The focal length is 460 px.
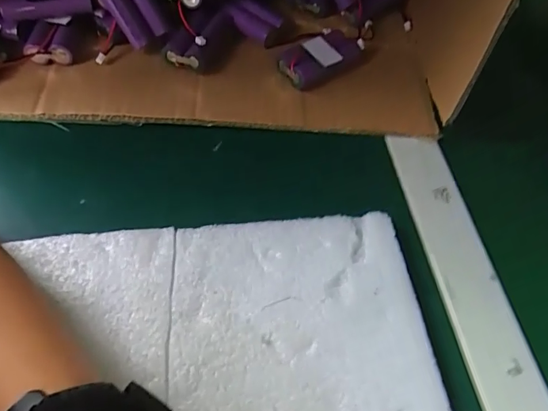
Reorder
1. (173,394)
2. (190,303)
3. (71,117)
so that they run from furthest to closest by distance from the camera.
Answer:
(71,117) → (190,303) → (173,394)

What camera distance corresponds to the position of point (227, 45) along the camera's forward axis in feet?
1.26

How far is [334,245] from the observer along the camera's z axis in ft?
0.95

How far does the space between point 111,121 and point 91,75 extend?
4.7cm

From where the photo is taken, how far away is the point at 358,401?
24.1 cm

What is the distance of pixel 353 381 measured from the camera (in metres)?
0.25

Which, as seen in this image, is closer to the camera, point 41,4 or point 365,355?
point 365,355

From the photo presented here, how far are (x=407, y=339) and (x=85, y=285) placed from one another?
0.612 feet

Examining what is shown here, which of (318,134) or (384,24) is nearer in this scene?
(318,134)

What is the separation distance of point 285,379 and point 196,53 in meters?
0.25

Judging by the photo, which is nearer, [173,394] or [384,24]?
[173,394]

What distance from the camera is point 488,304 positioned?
290mm

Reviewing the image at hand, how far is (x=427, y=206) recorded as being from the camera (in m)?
0.33

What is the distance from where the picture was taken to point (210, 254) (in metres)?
0.28

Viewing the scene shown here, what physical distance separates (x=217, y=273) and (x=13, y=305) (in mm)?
107

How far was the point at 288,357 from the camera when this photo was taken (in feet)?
0.82

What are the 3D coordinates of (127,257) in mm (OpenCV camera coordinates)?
(-87, 31, 274)

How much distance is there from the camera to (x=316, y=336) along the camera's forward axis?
25.8cm

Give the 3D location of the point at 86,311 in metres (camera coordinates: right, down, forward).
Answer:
(-0.104, 0.059, 0.254)

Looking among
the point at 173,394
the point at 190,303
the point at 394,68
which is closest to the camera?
the point at 173,394

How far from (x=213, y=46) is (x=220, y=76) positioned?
2.6 cm

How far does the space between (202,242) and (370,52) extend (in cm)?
23.3

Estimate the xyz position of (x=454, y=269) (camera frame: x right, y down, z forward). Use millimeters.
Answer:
(117, 41, 298)
